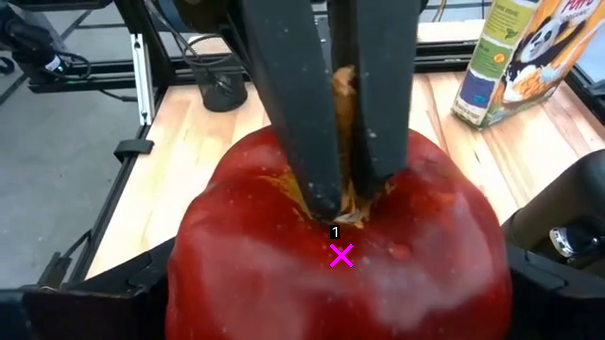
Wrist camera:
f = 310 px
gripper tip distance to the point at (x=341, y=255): 0.054 meters
